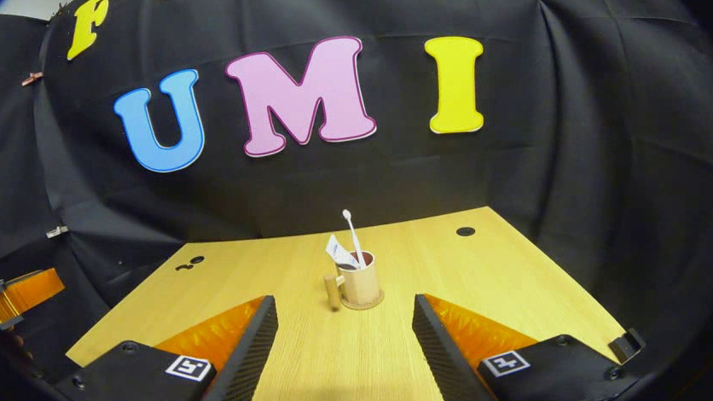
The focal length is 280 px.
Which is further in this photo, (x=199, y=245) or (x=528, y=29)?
(x=199, y=245)

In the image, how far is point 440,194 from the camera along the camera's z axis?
83.5 cm

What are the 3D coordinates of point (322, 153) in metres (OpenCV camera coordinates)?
(-0.091, -0.146, 0.739)

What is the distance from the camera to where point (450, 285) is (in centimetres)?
54.8

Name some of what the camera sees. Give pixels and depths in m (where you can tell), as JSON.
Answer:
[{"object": "wooden table", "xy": [331, 379], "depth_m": 0.356}, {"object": "white toothbrush", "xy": [351, 235]}, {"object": "round coaster", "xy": [369, 305], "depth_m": 0.530}]

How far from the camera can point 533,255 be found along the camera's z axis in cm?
56.1

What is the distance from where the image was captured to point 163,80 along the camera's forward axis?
56.8 cm

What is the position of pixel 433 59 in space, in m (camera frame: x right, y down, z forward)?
(0.216, -0.421, 0.632)

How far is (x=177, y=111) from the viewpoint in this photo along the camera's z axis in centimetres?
62.1

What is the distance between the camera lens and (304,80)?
634 mm

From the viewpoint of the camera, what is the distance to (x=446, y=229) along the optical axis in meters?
0.783

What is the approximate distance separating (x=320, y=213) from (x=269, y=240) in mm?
212

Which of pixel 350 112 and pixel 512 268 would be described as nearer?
pixel 512 268

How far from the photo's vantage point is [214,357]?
0.081m

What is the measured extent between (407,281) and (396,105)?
497 mm

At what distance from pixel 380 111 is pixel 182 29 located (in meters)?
0.631

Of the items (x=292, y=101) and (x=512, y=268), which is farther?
(x=292, y=101)

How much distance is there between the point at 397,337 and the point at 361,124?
575 mm
